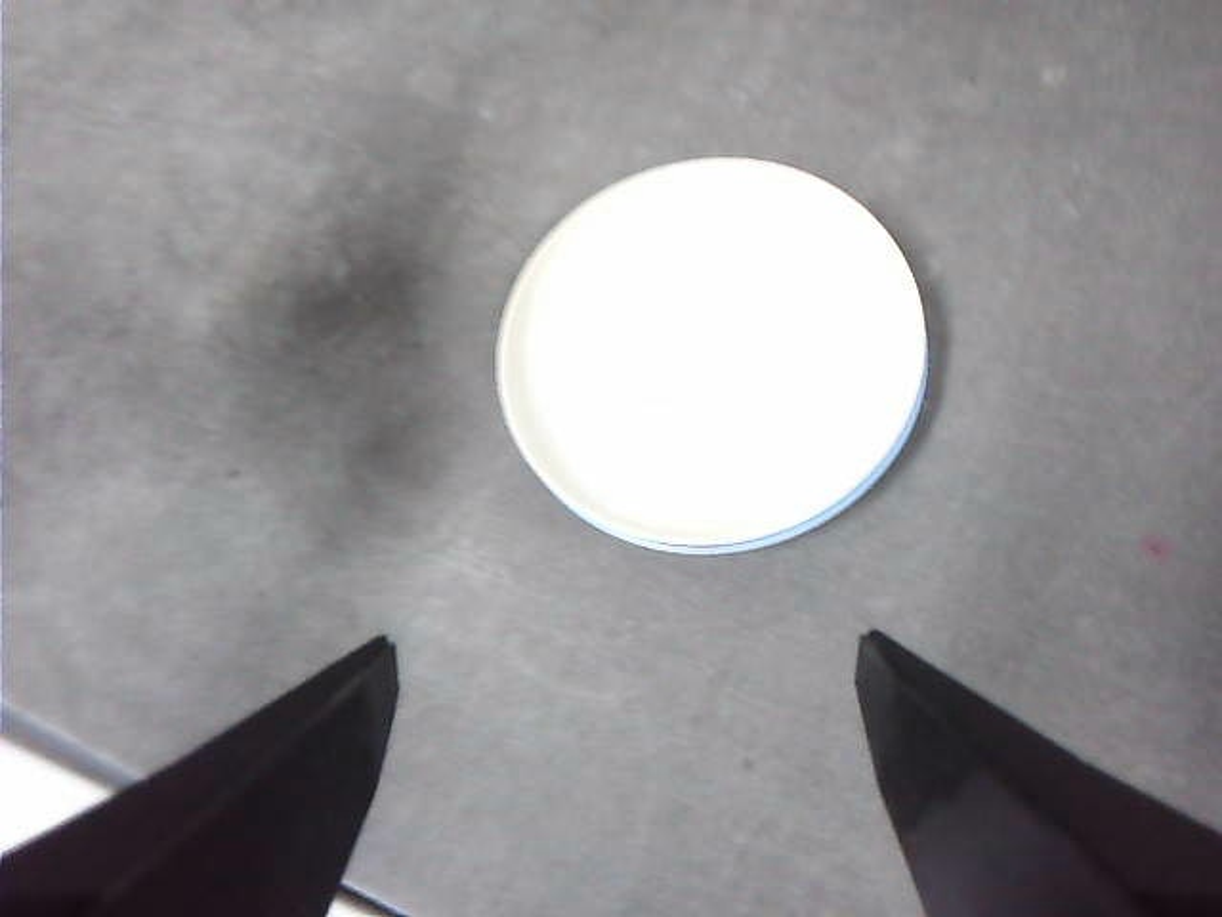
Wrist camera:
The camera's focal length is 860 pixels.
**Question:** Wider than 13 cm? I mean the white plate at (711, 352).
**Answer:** yes

